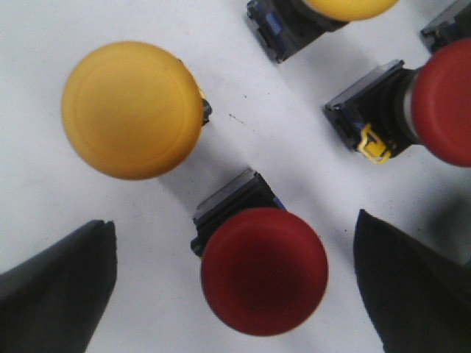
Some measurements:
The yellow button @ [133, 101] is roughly 4 centimeters across.
